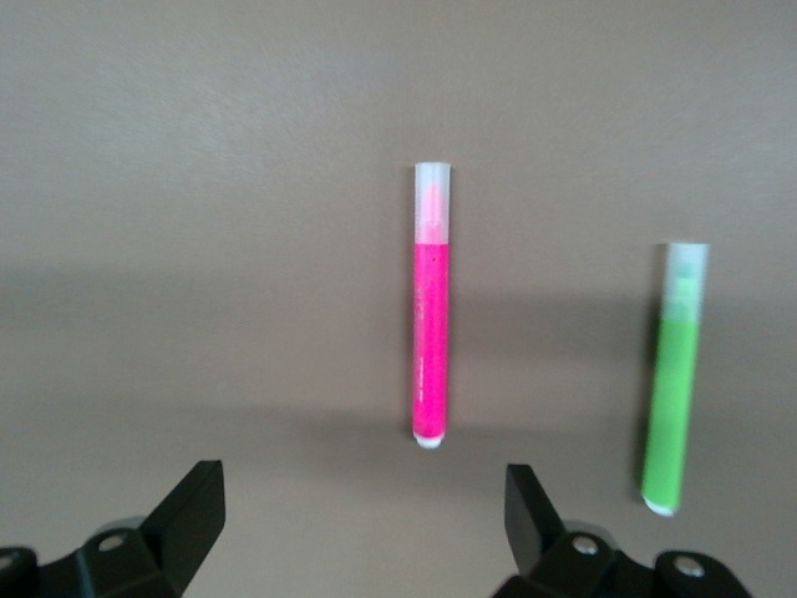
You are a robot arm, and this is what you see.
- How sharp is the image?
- The image is somewhat soft and grainy, with the green marker looking a little blurry.
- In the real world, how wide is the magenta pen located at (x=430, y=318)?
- It's about 1.6 cm across.
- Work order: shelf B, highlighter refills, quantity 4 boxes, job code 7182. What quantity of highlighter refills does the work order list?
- The work order lists 4 boxes of highlighter refills.
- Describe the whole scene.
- Two capped markers, one bright pink and one bright green, lie on a plain grey-beige surface. The pink one is near the middle and the green one is to its right, slightly tilted. Two black gripper fingers reach in from the bottom of the view.
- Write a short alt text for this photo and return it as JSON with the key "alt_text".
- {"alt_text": "A pink marker and a green marker with translucent caps on a plain grey-beige surface, with two black gripper fingers at the bottom edge."}
